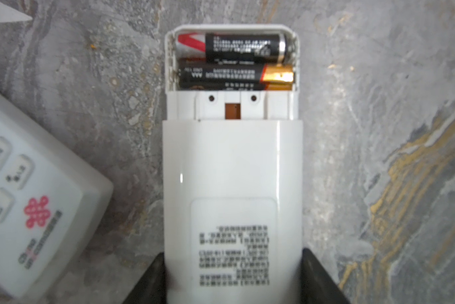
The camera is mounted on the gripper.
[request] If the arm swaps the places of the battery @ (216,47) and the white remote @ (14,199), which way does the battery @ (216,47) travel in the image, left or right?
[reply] left
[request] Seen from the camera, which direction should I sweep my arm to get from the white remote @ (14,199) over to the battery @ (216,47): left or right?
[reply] right
